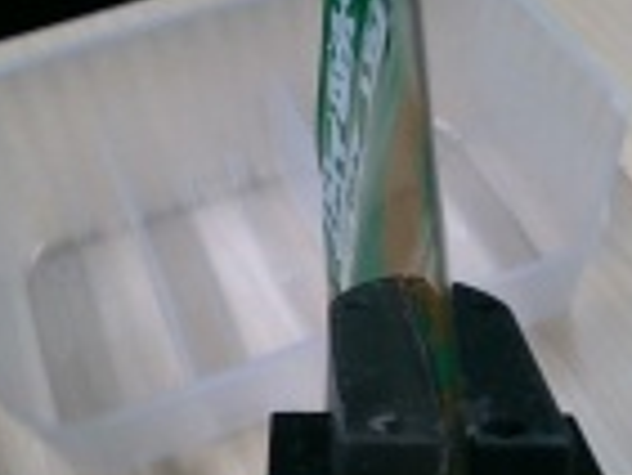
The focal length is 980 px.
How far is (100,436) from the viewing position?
314 millimetres

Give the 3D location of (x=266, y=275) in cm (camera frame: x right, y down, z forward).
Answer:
(-2.1, 1.6, 41.4)

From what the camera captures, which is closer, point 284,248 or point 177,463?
point 177,463

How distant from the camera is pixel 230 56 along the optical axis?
1.330ft

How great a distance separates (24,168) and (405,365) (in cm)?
34.0

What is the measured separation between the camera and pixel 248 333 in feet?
1.297

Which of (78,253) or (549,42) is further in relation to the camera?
(78,253)

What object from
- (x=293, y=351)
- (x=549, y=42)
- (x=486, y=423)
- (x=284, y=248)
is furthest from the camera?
(x=284, y=248)

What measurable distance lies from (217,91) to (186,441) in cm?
15.1

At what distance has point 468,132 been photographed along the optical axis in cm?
45.2

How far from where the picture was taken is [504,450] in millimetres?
74

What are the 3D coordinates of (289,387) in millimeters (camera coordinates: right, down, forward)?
(-9, 53, 343)

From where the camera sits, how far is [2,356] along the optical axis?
1.171 ft

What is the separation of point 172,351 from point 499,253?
14.2cm

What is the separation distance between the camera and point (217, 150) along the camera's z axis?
43.4cm

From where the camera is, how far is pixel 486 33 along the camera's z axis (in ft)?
1.355

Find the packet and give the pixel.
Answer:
[365,33]

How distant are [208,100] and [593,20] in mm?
225
